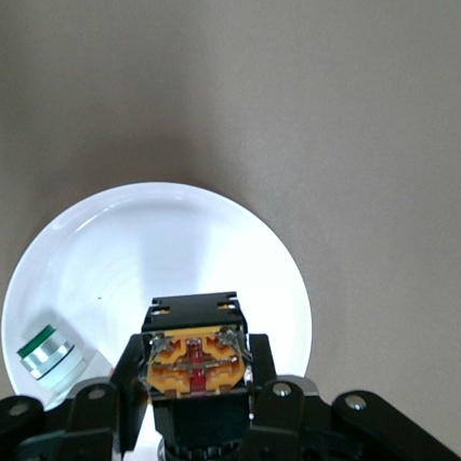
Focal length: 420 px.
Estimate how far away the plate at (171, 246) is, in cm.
24.7
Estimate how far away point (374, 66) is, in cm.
25.8
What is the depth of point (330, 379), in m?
0.28
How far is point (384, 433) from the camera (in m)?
0.10
